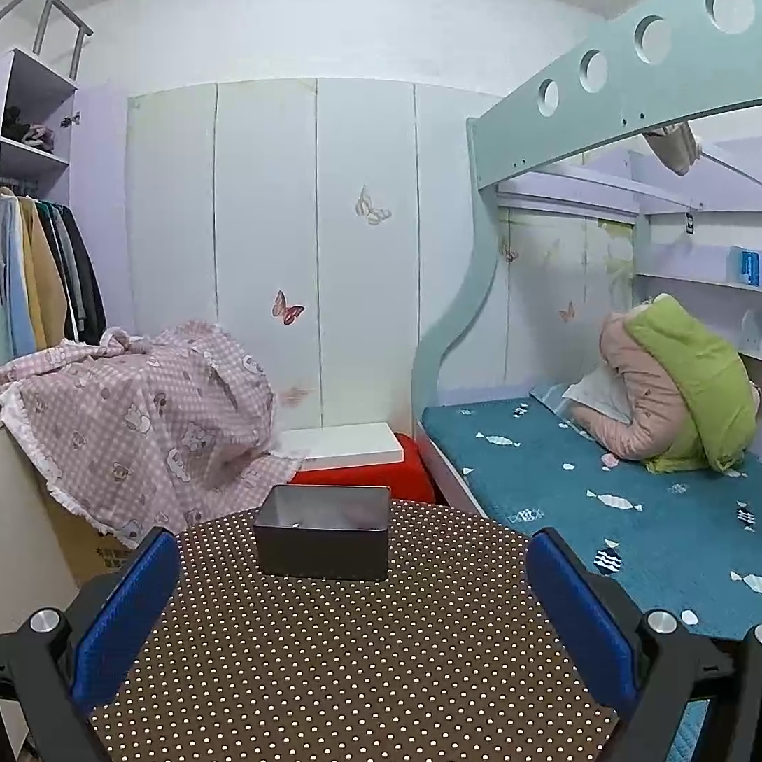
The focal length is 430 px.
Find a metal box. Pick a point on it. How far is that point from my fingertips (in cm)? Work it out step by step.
Where the fingertips would meet: at (355, 530), depth ≈ 12.9 cm
Metal box: at (323, 532), depth ≈ 43.1 cm
Ahead = object depth − fingertip depth = 43.1 − 12.9 = 30.2 cm
Right of the fingertips ≈ -3.0 cm
Down from the fingertips ≈ 8.8 cm
Distance = √(ahead² + right² + down²) = √(30.2² + (-3.0)² + 8.8²) = 31.6 cm
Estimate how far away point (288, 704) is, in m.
0.291
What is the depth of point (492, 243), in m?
1.616
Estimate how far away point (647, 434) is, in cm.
113.2
